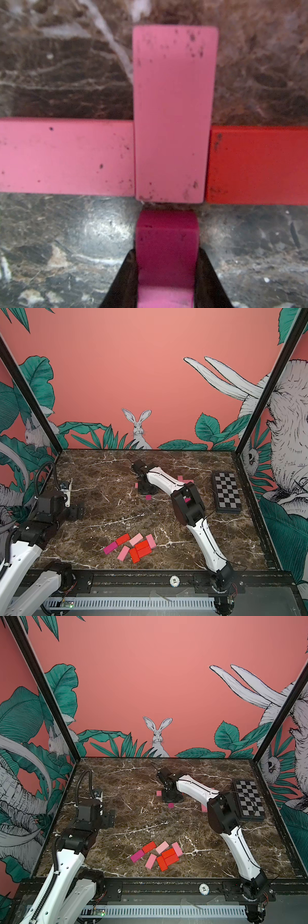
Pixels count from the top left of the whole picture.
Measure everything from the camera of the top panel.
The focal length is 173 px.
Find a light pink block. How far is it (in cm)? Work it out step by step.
Position in the image: (174, 111)
Endpoints: (133, 112), (211, 114)
Size in the image = √((211 - 133)² + (114 - 112)²) = 78 px
Actual size ≈ 2.8 cm
Depth = focal length · actual size / size in the image = 173 · 2.8 / 78 = 6.2 cm
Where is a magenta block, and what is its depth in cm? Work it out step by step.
Position in the image: (166, 232)
Endpoints: (135, 258), (197, 258)
Size in the image = 197 - 135 = 62 px
Actual size ≈ 2.9 cm
Depth = focal length · actual size / size in the image = 173 · 2.9 / 62 = 8.1 cm
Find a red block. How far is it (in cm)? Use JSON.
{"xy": [287, 167], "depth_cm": 6.8}
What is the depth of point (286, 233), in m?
0.093
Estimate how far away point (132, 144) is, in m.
0.067
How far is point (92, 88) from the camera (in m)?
0.076
